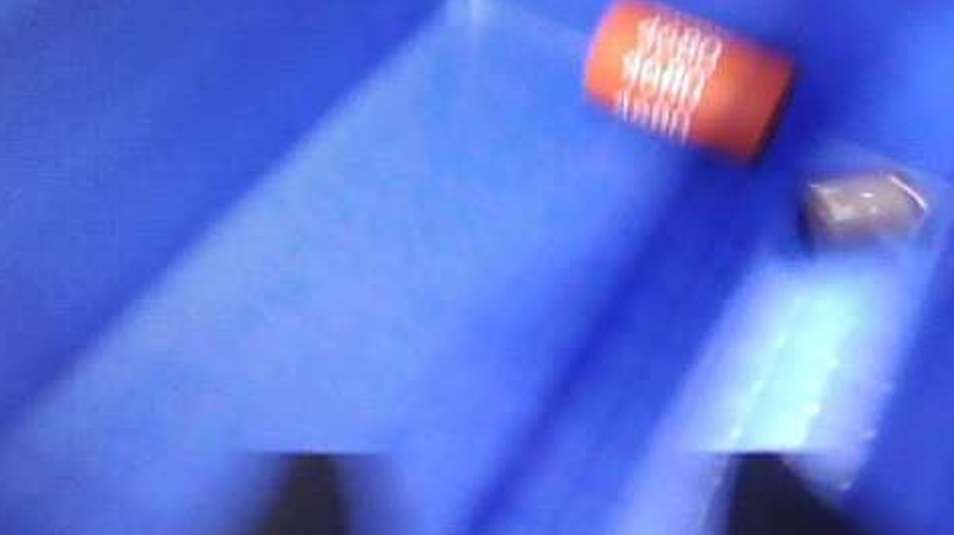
[request] How wide is the cylindrical capacitor from the gripper's point of view?
[reply] 1.9 in.
[request] Which one is deeper in the image, the blue bin or the cylindrical capacitor?
[reply] The cylindrical capacitor.
[request] Measure how far the blue bin and the cylindrical capacitor are from each other.
[reply] 7.9 in.
[request] Give me a length estimate for the cylindrical capacitor.
[reply] 3.3 in.
